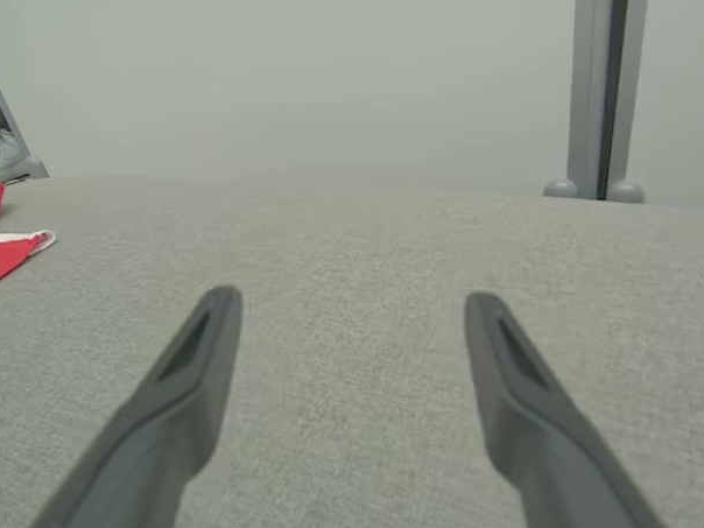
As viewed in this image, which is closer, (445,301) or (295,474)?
(295,474)

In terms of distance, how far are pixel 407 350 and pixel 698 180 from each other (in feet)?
1.650

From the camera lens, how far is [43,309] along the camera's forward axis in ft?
1.181

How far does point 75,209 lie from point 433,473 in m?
0.430

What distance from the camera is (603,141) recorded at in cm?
64.4

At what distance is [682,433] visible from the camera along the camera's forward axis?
211 millimetres

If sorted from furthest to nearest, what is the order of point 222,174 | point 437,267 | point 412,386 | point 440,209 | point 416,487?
1. point 222,174
2. point 440,209
3. point 437,267
4. point 412,386
5. point 416,487

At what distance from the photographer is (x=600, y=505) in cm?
6.7

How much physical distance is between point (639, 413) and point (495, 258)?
132mm

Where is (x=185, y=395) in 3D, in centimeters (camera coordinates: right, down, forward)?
(-2.3, 1.8, 7.9)

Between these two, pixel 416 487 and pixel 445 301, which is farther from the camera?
pixel 445 301

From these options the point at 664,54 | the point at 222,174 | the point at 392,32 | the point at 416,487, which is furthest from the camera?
the point at 222,174

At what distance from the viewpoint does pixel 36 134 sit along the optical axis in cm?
105.4

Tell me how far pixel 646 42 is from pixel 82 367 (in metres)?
0.579

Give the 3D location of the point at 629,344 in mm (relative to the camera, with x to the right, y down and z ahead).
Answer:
(125, 36, 254)

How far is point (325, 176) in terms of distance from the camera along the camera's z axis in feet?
2.687

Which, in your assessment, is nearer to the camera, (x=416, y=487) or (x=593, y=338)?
(x=416, y=487)

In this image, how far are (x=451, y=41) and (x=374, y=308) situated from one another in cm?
44.7

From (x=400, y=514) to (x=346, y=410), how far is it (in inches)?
2.16

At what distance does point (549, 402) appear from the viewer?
0.081 m

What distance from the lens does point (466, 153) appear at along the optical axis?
0.710 m

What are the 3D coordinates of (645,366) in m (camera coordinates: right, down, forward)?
(0.126, 0.044, 0.242)

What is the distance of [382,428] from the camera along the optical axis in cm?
23.5
